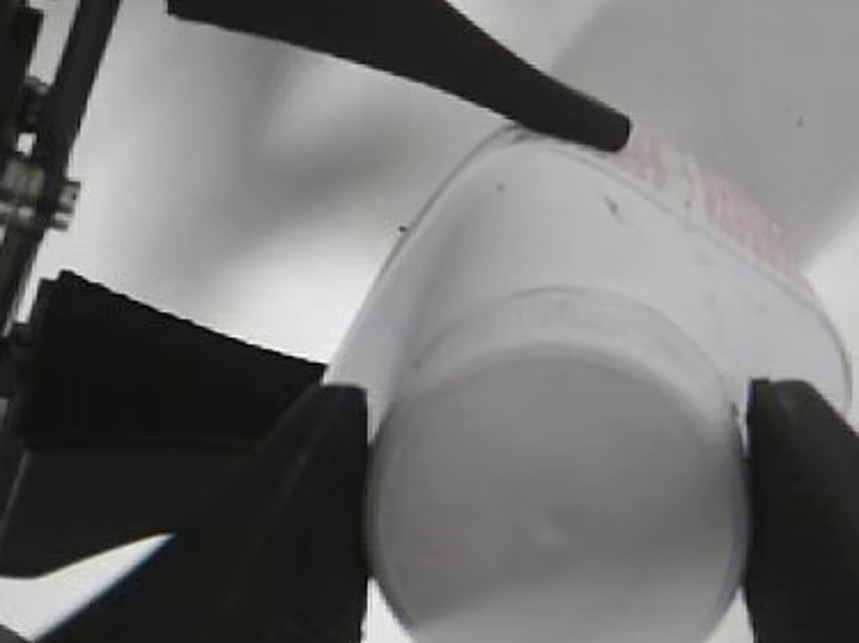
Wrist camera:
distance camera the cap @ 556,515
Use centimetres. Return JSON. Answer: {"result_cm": 10.9}
